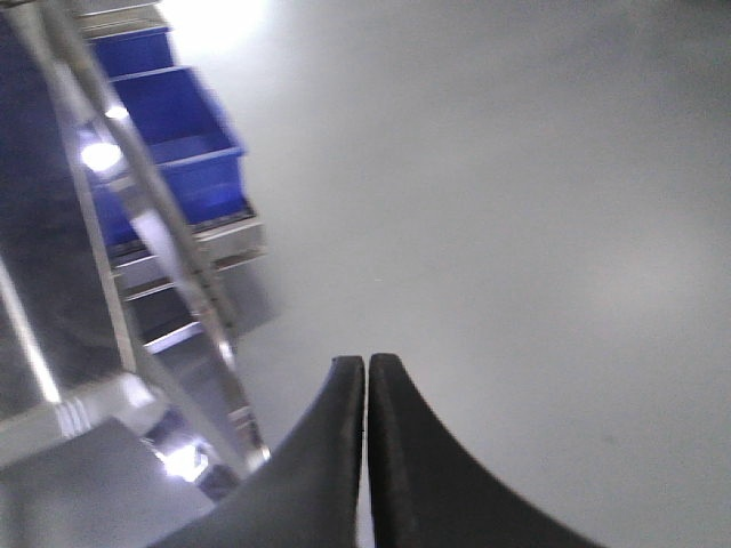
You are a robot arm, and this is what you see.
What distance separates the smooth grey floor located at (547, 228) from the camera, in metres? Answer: 1.458 metres
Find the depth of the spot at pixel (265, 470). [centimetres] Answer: 7.4 centimetres
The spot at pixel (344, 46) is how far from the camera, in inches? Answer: 82.3 inches
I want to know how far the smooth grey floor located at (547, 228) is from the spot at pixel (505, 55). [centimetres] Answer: 86.5 centimetres
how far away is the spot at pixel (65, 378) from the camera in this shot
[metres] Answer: 0.338 metres
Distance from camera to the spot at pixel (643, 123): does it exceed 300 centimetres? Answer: no
